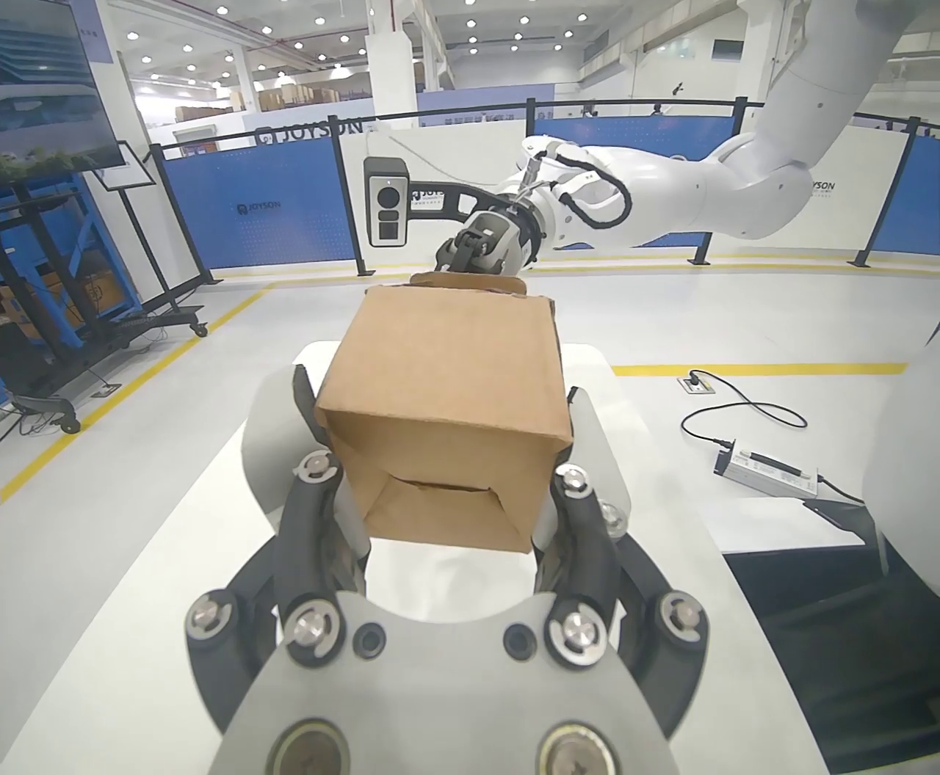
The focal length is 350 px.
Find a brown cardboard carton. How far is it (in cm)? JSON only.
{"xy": [442, 407], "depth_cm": 10.1}
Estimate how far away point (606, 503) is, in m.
0.09
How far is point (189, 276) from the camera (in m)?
3.06
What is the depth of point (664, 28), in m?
3.93
